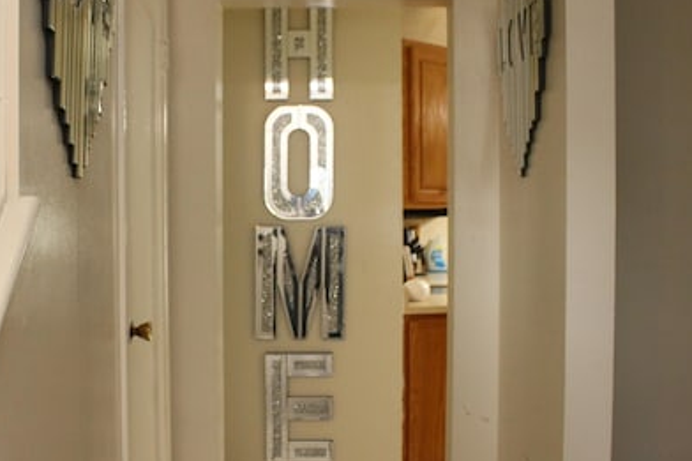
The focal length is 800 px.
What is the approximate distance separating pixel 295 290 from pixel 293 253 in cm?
17

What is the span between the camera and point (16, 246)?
1.18m

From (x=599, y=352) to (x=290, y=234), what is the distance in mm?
1874

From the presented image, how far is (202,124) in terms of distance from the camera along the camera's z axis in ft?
9.14

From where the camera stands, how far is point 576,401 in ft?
6.93

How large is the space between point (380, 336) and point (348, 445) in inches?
21.4

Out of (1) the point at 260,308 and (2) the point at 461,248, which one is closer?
(2) the point at 461,248

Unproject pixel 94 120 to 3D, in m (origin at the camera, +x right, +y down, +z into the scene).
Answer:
(-0.56, -0.25, 1.74)

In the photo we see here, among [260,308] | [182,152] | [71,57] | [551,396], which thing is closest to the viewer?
[71,57]

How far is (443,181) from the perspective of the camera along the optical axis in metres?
4.31

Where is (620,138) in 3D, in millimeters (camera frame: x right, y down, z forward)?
(922, -309, 2820)

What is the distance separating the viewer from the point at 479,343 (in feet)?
9.36

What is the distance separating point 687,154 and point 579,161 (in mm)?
929

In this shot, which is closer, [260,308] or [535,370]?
[535,370]

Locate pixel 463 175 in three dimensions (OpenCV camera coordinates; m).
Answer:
(0.40, -0.19, 2.84)

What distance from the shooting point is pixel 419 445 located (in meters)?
3.93

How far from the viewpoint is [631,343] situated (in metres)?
2.83

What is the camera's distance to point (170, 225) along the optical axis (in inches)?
109

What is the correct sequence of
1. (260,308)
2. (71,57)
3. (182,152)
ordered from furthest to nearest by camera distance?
(260,308) > (182,152) > (71,57)

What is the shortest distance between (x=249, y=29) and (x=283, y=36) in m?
0.16

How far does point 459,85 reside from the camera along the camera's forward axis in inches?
112

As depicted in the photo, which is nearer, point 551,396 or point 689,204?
point 551,396

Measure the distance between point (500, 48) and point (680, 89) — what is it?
0.64 m
